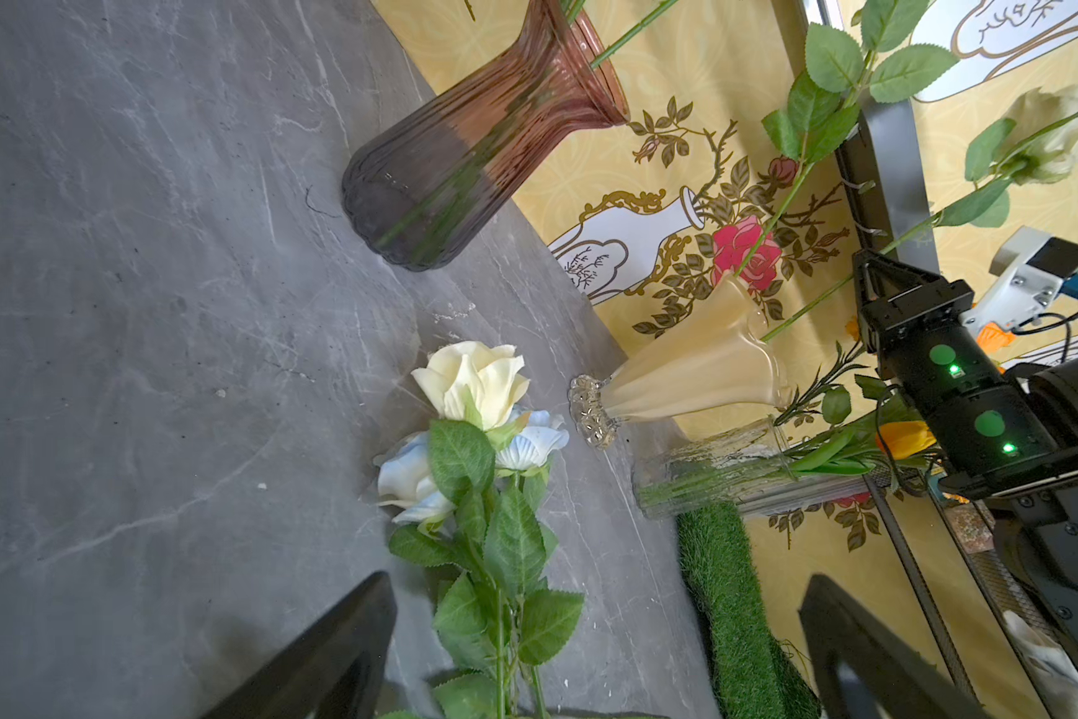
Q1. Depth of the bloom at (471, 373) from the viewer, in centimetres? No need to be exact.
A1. 28 cm

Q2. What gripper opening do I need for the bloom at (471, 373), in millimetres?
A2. 61 mm

